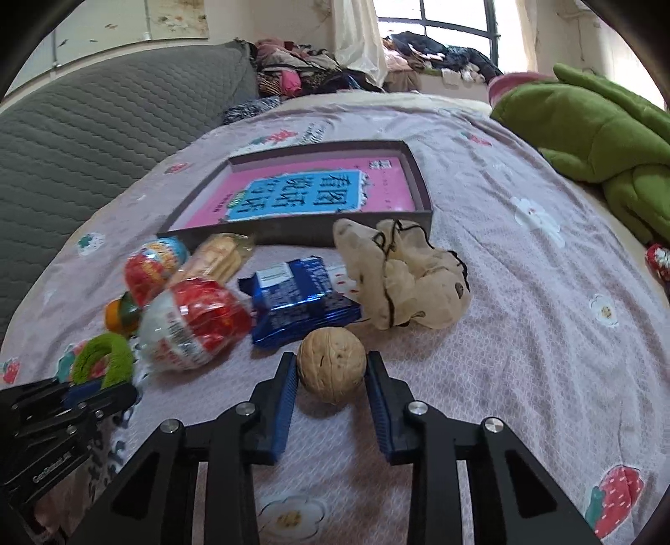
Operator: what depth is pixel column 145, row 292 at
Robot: Somewhere near 0.186 m.
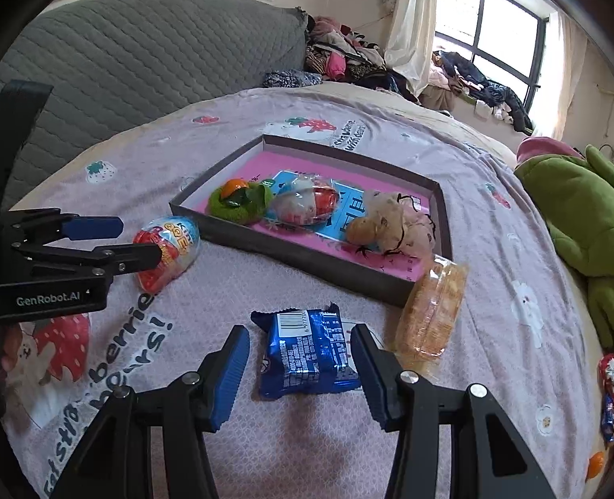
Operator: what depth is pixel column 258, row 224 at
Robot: Somewhere near 0.264 m.
